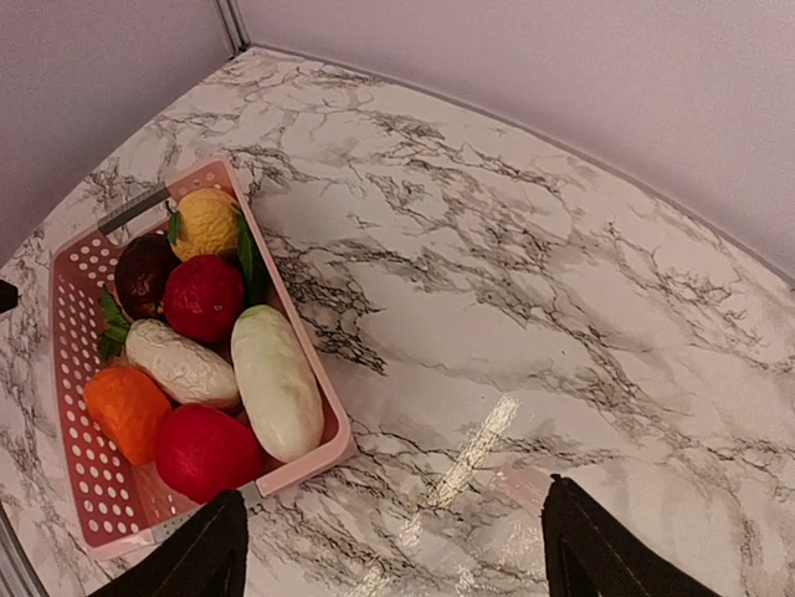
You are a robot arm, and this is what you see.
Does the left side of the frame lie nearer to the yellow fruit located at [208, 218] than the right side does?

Yes.

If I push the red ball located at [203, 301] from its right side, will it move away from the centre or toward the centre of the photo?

Away from the centre.

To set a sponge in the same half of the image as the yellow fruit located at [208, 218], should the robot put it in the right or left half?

Left.

